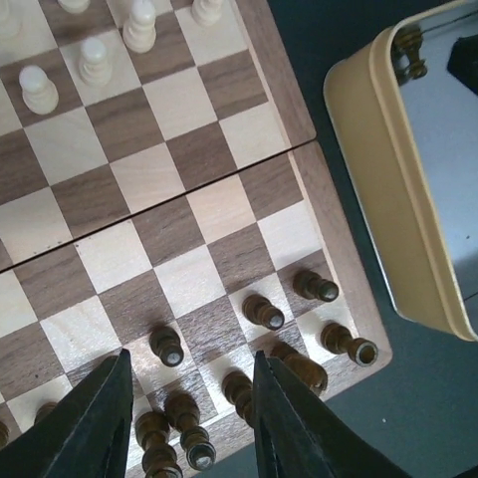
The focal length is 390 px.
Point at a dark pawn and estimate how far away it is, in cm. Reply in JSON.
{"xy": [361, 351], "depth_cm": 19.9}
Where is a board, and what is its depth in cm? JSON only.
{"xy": [38, 239], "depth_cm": 18.7}
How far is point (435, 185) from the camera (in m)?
0.264
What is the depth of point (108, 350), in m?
0.198
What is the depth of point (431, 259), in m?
0.213
